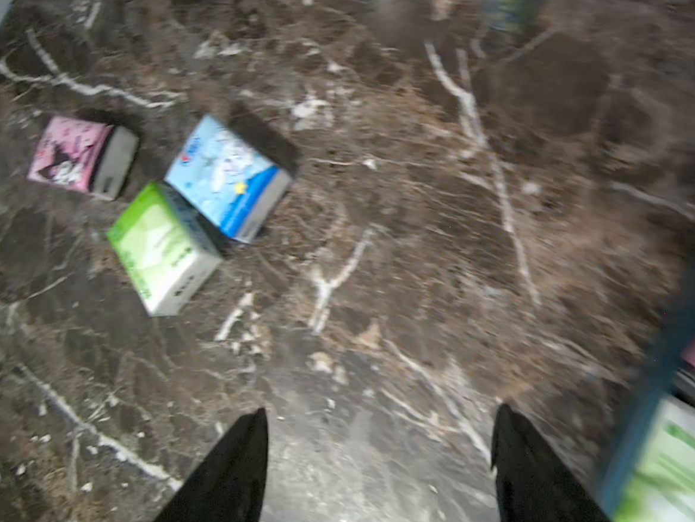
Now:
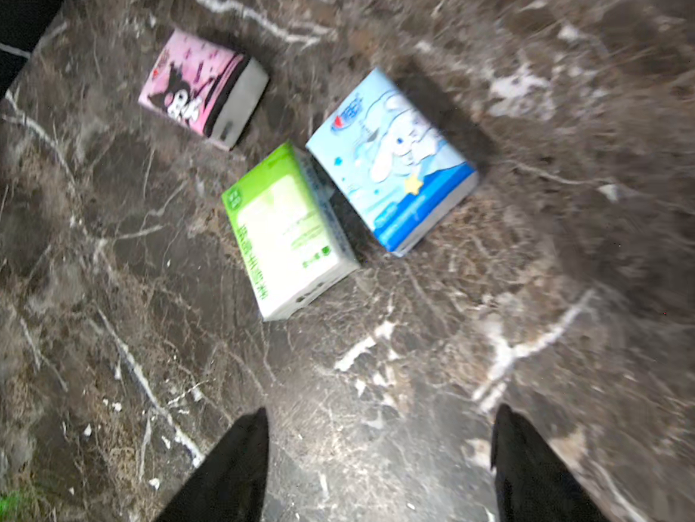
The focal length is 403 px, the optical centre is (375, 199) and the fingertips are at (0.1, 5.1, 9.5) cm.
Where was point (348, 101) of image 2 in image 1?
[190, 141]
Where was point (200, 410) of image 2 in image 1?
[118, 412]
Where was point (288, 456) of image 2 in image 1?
[192, 419]
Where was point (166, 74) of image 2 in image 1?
[50, 151]
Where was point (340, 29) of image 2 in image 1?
[187, 91]
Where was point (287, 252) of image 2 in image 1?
[160, 259]
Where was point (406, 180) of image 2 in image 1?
[235, 185]
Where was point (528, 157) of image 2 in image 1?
[321, 154]
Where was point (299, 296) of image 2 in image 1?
[175, 290]
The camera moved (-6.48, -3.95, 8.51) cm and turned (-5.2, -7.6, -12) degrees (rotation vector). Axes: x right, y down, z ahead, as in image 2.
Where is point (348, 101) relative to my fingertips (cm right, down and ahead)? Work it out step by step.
Match in image 1: (190, 141)
Lens distortion: small
Without the rotation = (190, 141) rotated by (5.2, 7.6, 12) degrees = (267, 76)
Shift in x = 267 − 348 = -81 px
Pixels from centre = 267 − 375 = -108 px
Depth = (focal length × move right − pixels from centre × move ahead) / shift = (403 × (-6.48) − (-108) × 8.51) / (-81) = (-2611.44 − (-919.08)) / (-81) = -1692.36 / (-81) = 20.9 cm
Right of the camera ≈ -1.4 cm
Down from the camera ≈ -4.7 cm
Offset = (right, down, depth) − fingertips = (-1.4, -4.7, 20.9) − (0.1, 5.1, 9.5) = (-1.5, -9.8, 11.4) cm
Between the fingers? no
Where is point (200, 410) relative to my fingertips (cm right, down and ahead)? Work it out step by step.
Match in image 1: (118, 412)
Lens distortion: small
Without the rotation = (118, 412) rotated by (5.2, 7.6, 12) degrees = (165, 308)
Shift in y = 308 − 410 = -102 px
Pixels from centre = 308 − 199 = 109 px
Depth = (focal length × move down − pixels from centre × move ahead) / shift = (403 × (-3.95) − 109 × 8.51) / (-102) = (-1591.85 − 927.59) / (-102) = -2519.44 / (-102) = 24.7 cm
Right of the camera ≈ -10.7 cm
Down from the camera ≈ 12.1 cm
Offset = (right, down, depth) − fingertips = (-10.7, 12.1, 24.7) − (0.1, 5.1, 9.5) = (-10.8, 7.0, 15.2) cm
Between the fingers? no
